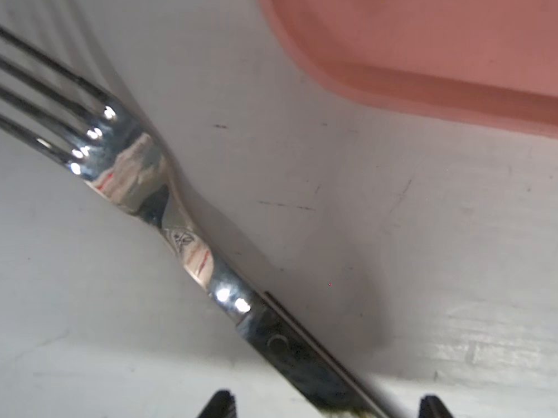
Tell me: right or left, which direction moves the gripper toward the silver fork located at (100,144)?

left

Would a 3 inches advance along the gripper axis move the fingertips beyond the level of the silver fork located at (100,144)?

yes

